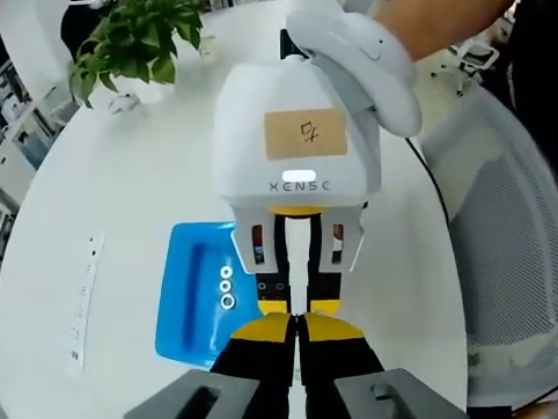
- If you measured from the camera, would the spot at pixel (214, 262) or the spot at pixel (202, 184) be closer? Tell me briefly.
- The spot at pixel (214, 262).
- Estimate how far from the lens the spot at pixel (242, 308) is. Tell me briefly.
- 28.3 cm or so.
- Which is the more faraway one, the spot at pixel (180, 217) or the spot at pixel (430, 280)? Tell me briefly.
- The farther one is the spot at pixel (180, 217).
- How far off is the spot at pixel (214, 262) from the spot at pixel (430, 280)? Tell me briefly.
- Around 28.8 cm, point to point.
